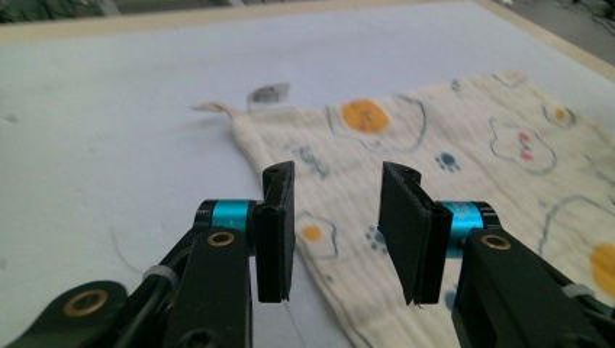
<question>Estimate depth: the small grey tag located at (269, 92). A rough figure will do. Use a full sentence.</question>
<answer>Seen from the camera, the small grey tag located at (269, 92) lies at a depth of 23 cm.</answer>
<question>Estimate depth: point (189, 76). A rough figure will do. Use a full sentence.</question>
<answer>Seen from the camera, point (189, 76) lies at a depth of 23 cm.</answer>
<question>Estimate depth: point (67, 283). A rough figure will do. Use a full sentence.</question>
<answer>Seen from the camera, point (67, 283) lies at a depth of 13 cm.</answer>
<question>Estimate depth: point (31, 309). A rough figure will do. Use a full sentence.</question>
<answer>Seen from the camera, point (31, 309) lies at a depth of 12 cm.</answer>
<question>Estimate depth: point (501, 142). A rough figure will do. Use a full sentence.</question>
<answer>Seen from the camera, point (501, 142) lies at a depth of 24 cm.</answer>
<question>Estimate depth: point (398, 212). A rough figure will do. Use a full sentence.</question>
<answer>Seen from the camera, point (398, 212) lies at a depth of 9 cm.</answer>
